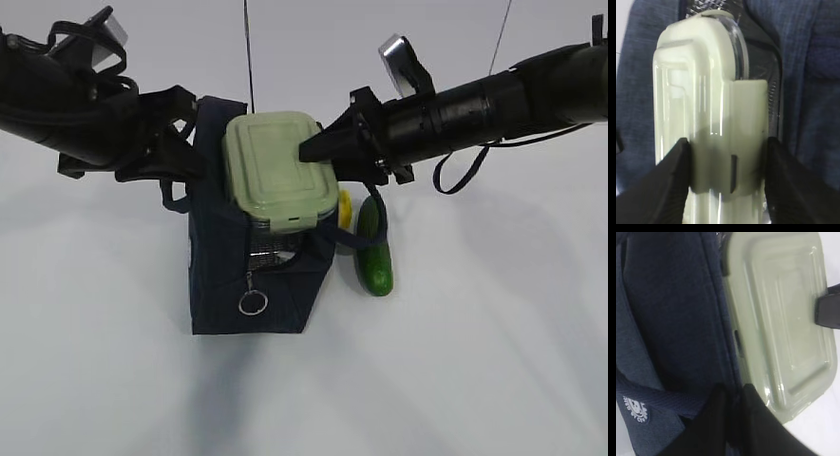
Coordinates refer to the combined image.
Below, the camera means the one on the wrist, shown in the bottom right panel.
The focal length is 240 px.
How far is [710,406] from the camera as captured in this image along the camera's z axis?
0.095 metres

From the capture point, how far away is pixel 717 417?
88 mm

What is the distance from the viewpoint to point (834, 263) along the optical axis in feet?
1.290

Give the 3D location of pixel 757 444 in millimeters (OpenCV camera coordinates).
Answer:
(9, 30, 74)

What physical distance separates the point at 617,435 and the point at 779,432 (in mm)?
185

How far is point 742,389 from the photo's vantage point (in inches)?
4.41

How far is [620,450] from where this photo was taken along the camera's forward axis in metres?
0.217

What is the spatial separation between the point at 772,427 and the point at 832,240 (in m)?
0.402

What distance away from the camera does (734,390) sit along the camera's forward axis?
0.361 ft

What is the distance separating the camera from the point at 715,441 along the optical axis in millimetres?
75

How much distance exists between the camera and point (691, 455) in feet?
0.214

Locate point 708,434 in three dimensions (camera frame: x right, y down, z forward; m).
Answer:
(-0.006, 0.028, 0.077)
